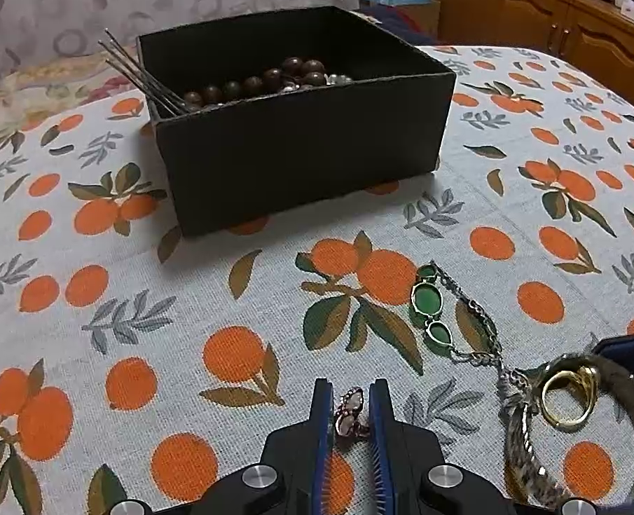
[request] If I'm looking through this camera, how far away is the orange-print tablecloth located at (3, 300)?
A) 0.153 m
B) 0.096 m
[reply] A)
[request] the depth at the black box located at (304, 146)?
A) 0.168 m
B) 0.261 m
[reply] A)
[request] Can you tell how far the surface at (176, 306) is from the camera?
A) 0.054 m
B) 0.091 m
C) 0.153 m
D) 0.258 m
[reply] C)
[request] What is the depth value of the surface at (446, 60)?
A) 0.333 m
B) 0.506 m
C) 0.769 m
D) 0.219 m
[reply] A)
